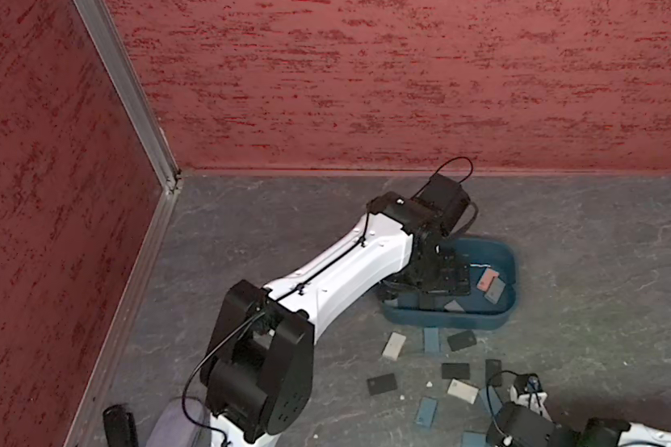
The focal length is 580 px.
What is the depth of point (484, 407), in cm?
91.1
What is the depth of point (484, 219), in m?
1.159
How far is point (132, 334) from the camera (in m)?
1.007
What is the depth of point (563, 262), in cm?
109.6
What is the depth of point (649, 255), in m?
1.110
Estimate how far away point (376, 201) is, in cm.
69.2
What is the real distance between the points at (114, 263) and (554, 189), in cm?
86.0
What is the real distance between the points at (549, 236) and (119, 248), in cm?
81.1
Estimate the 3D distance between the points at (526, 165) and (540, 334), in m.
0.407
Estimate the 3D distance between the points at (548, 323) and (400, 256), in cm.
45.3
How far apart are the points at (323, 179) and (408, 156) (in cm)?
18.6
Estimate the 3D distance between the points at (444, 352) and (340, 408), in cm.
19.1
